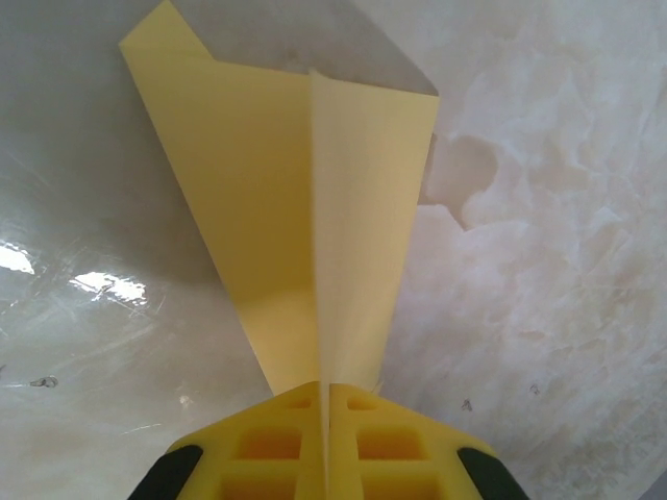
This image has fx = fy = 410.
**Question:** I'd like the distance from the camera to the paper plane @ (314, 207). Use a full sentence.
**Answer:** From the viewpoint of this photo, the paper plane @ (314, 207) is 0.112 m away.

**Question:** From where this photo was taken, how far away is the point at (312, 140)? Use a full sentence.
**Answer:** The point at (312, 140) is at a depth of 0.103 m.

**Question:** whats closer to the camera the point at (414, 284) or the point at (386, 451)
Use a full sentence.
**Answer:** Of the point at (414, 284) and the point at (386, 451), the camera is closer to the point at (386, 451).

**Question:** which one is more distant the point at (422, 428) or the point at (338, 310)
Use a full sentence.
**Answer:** Between the point at (422, 428) and the point at (338, 310), the object deeper in the scene is the point at (338, 310).

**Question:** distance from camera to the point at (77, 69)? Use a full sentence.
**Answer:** Seen from the camera, the point at (77, 69) lies at a depth of 0.077 m.

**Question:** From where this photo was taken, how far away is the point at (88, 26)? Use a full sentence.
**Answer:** The picture puts the point at (88, 26) at a depth of 0.075 m.

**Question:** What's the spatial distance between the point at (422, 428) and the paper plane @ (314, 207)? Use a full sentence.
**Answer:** As the crow flies, the point at (422, 428) to the paper plane @ (314, 207) is 0.063 m.

